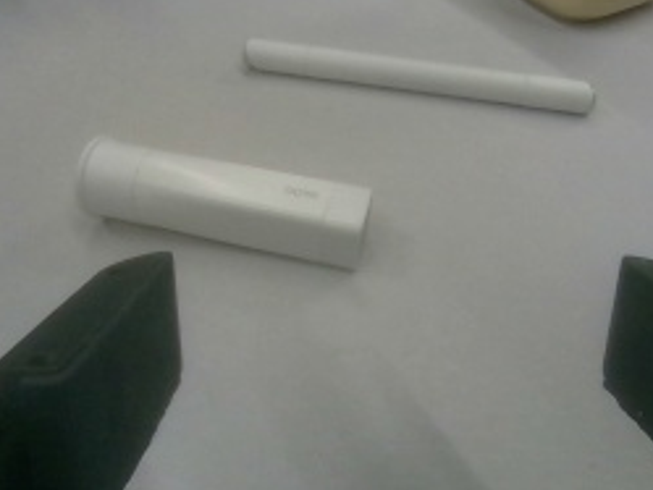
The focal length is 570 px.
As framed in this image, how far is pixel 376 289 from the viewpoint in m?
0.176

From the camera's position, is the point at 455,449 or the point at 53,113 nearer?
the point at 455,449

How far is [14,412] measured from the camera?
6.3cm

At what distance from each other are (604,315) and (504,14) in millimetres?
180

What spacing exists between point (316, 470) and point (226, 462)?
0.073ft

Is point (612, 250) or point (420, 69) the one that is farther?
point (420, 69)

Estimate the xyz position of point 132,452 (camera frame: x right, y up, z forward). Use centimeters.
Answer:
(-2.7, -2.9, 8.0)

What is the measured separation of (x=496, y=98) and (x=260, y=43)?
0.104 meters

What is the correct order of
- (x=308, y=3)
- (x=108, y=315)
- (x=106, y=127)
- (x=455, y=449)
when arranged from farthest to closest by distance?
1. (x=308, y=3)
2. (x=106, y=127)
3. (x=455, y=449)
4. (x=108, y=315)

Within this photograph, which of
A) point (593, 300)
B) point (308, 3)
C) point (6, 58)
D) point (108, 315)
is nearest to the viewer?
point (108, 315)

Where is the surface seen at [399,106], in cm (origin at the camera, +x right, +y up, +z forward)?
(3.1, 5.8, 23.6)

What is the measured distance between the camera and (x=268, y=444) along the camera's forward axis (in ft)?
0.477

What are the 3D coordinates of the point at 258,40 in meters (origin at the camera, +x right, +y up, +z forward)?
(-0.030, 0.090, 0.250)

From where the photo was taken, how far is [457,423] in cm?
14.9

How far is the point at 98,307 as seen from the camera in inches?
3.06

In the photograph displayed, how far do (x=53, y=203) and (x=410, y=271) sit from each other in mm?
125

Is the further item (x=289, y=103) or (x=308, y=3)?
(x=308, y=3)

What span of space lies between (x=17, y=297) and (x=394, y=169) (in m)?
0.132

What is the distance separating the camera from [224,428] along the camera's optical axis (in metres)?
0.148

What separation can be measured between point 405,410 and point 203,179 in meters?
0.089

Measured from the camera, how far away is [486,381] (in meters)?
0.156

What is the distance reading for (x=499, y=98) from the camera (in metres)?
0.235

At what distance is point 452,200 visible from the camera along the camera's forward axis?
20.1 cm
